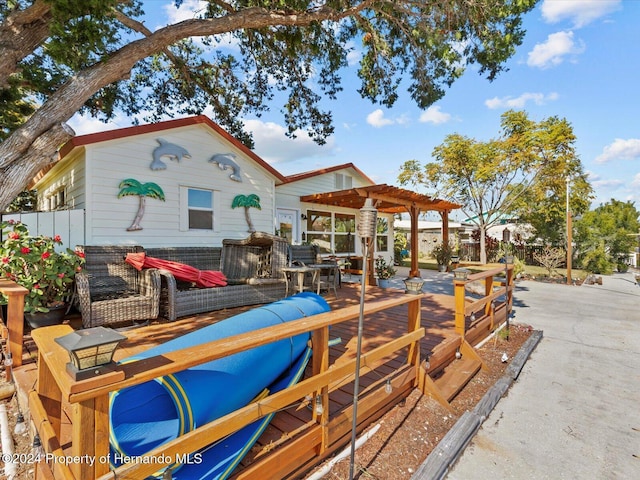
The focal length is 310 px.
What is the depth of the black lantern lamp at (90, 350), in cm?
103.2
